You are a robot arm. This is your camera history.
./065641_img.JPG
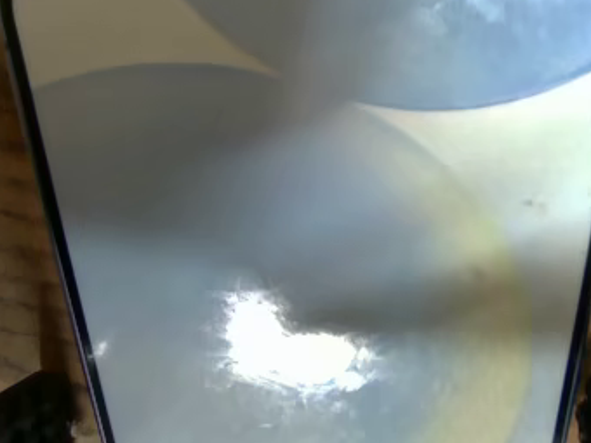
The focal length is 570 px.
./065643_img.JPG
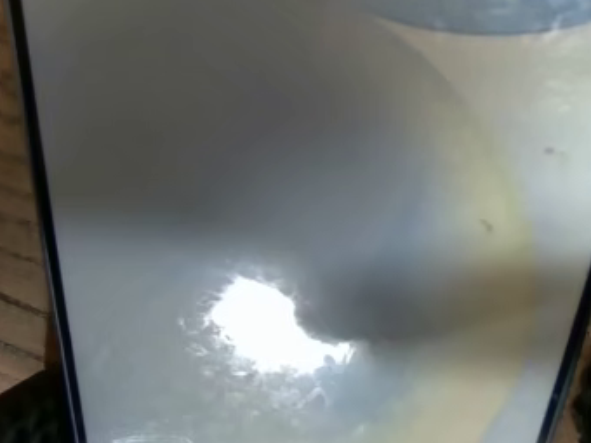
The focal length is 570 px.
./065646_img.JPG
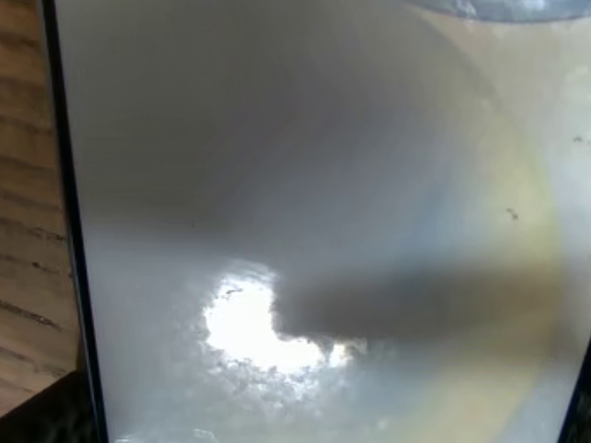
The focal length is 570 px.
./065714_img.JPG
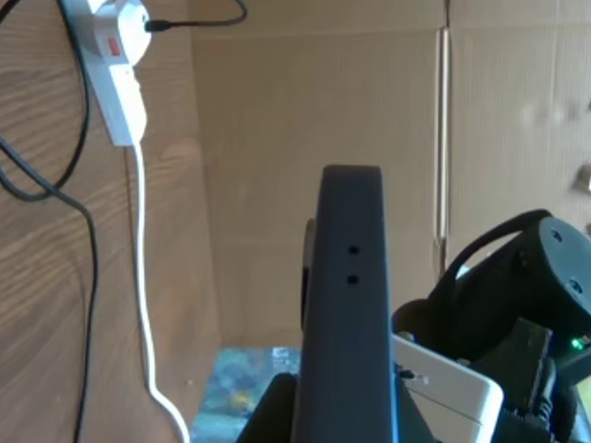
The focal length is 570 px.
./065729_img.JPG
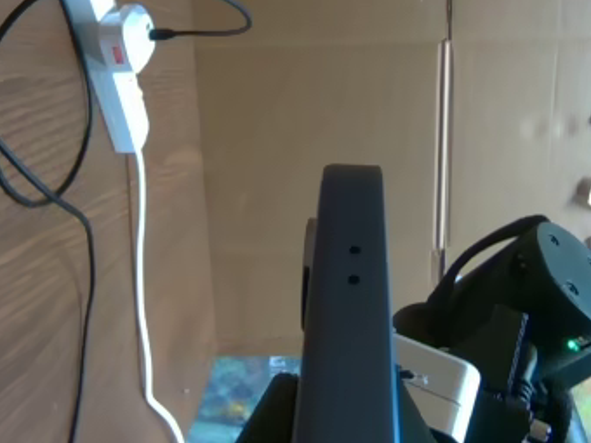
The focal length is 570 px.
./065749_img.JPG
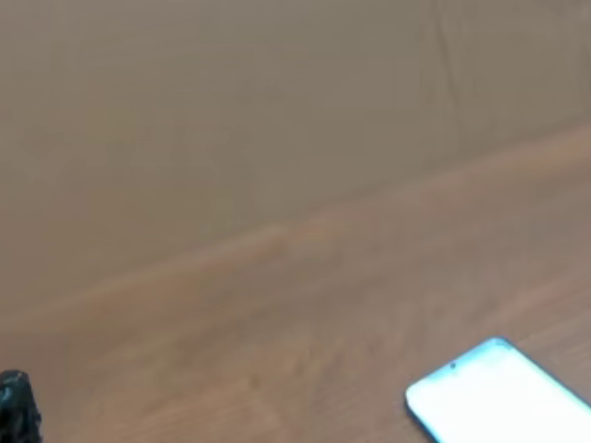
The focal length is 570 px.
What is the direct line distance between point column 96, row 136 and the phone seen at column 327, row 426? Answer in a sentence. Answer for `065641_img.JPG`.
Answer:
The direct distance between point column 96, row 136 and the phone seen at column 327, row 426 works out to 60 millimetres.
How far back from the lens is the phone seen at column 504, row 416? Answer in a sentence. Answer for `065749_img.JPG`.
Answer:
The camera is separated from the phone seen at column 504, row 416 by 307 millimetres.
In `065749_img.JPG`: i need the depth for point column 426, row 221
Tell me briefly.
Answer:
Point column 426, row 221 is at a depth of 535 millimetres.
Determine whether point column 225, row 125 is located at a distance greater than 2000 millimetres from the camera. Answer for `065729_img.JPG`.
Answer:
No
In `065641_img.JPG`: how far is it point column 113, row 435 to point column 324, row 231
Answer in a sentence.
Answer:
Taking depth into account, point column 113, row 435 and point column 324, row 231 are 52 millimetres apart.
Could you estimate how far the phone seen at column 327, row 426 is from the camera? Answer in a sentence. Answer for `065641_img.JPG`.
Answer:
The scene depth at the phone seen at column 327, row 426 is 96 millimetres.
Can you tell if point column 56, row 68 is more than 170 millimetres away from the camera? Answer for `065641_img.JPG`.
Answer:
No
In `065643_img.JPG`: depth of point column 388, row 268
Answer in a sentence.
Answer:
The camera sees point column 388, row 268 at a depth of 82 millimetres.
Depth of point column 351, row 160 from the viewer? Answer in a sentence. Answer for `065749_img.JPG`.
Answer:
Along the camera's viewing axis, point column 351, row 160 is 627 millimetres out.
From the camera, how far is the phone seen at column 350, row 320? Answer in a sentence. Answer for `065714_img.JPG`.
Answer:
The phone seen at column 350, row 320 has a depth from the camera of 86 millimetres.
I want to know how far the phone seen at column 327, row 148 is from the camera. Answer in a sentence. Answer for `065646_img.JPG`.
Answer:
The phone seen at column 327, row 148 sits 69 millimetres from the camera.
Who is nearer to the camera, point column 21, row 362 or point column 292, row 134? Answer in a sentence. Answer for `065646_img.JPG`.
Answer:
Of point column 21, row 362 and point column 292, row 134, the lower depth value goes to point column 292, row 134.
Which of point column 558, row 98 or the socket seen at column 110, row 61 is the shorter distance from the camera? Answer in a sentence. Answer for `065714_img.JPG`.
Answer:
Comparing how far point column 558, row 98 and the socket seen at column 110, row 61 are from the camera, the nearer is the socket seen at column 110, row 61.
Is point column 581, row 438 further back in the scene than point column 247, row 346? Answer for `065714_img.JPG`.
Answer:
No
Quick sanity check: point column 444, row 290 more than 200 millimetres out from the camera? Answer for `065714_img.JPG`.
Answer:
Yes
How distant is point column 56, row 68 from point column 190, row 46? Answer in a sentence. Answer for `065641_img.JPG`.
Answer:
Point column 56, row 68 lies at a distance from point column 190, row 46 of about 17 millimetres.
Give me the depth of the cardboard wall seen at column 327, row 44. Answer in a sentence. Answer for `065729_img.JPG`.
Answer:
The cardboard wall seen at column 327, row 44 sits 988 millimetres from the camera.
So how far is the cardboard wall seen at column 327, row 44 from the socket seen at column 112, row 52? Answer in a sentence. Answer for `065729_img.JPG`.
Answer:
Measured point to point, the cardboard wall seen at column 327, row 44 and the socket seen at column 112, row 52 are 550 millimetres apart.
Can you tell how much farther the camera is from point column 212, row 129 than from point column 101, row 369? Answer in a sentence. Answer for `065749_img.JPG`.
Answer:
From the camera, point column 212, row 129 is more distant than point column 101, row 369 by 103 millimetres.
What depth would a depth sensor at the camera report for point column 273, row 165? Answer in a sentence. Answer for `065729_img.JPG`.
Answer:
In camera coordinates, point column 273, row 165 has a depth of 1048 millimetres.
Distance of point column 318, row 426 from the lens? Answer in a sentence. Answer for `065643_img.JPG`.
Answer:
In camera coordinates, point column 318, row 426 has a depth of 95 millimetres.
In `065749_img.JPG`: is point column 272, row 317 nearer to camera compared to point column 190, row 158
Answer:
Yes
